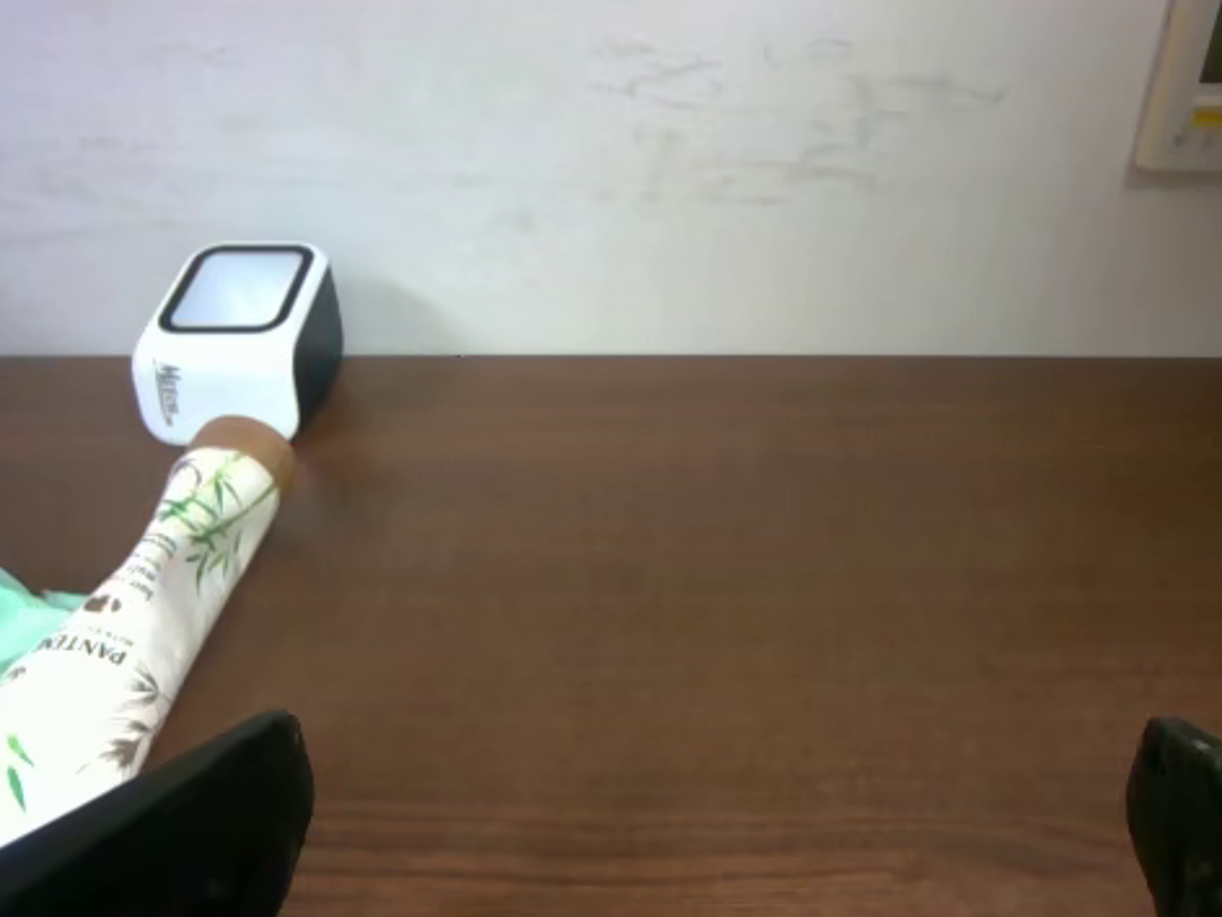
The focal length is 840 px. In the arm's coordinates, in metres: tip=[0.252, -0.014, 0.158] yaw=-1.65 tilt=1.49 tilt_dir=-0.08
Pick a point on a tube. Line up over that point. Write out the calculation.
Tube: pixel (45, 739)
Where the gripper would land: below the picture
Gap right in the picture ≈ -0.216 m
Gap up in the picture ≈ 0.122 m
Picture right, in the arm's axes = (cos(yaw), sin(yaw)) = (cos(-1.65), sin(-1.65)) = (-0.079, -0.997)
Picture up, in the arm's axes = (-sin(yaw), cos(yaw)) = (0.997, -0.079)
Move = gap right × picture right + gap up × picture up = -0.216 × (-0.079, -0.997) + 0.122 × (0.997, -0.079) = (0.139, 0.206) m
Goal = tip + move = (0.252, -0.014) + (0.139, 0.206) = (0.391, 0.192) m
Distance to move = √(0.139² + 0.206²) = 0.249 m
Lined up already (within 0.02 m)? 0.249 ≥ 0.02, so no
